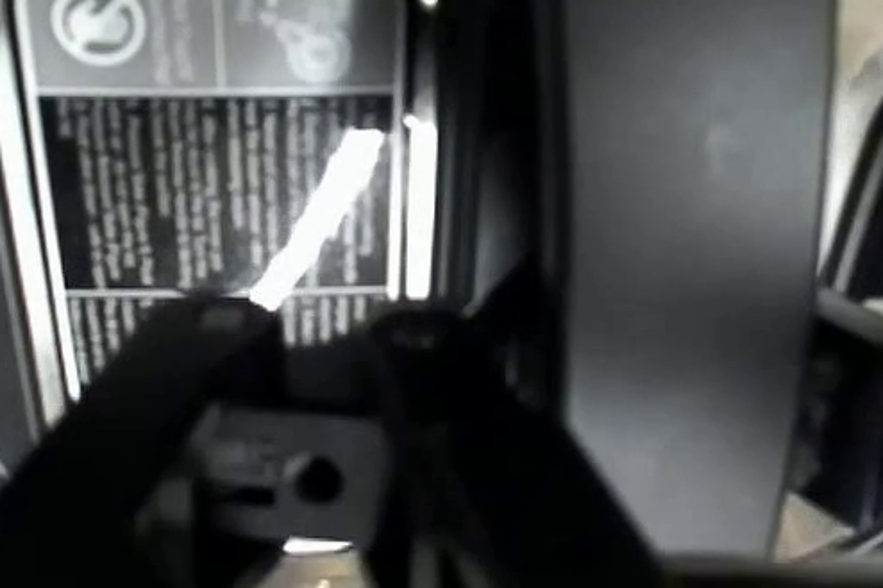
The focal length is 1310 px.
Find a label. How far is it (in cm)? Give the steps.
Location: (213, 47)
Endpoints: (34, 166), (401, 115)
Apparent size = √((401 − 34)² + (166 − 115)²) = 371 px
Physical size ≈ 4.6 cm
Depth = focal length × physical size / apparent size = 1310 × 4.6 / 371 = 16.2 cm
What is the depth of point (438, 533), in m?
0.092
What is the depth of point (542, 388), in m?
0.135
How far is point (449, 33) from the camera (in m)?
0.153
